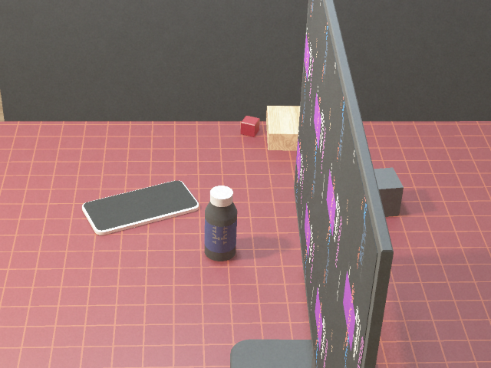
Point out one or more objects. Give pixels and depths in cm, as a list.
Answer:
- bottle (220,225): 126.4 cm
- block (282,127): 152.9 cm

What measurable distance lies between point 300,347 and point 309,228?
0.647 ft

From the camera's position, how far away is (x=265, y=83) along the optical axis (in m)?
1.91

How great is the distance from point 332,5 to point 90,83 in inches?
41.29

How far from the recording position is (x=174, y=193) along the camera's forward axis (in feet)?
4.63

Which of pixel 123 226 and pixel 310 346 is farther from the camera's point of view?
pixel 123 226

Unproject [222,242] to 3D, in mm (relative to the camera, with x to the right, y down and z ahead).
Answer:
(-30, 79, 1281)

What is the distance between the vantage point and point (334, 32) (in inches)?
34.00

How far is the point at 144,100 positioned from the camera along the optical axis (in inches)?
75.32

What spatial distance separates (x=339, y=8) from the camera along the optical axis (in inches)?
71.72

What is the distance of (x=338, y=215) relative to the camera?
0.80 metres

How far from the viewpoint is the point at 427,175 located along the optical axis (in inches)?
58.52

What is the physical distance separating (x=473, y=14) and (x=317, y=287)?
1.06m

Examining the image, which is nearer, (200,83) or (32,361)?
(32,361)

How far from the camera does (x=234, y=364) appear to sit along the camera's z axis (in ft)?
3.71

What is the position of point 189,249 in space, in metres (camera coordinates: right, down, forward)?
(-0.078, 0.091, 1.318)

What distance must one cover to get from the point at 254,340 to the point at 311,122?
0.30 m

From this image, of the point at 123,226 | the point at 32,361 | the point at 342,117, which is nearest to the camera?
the point at 342,117
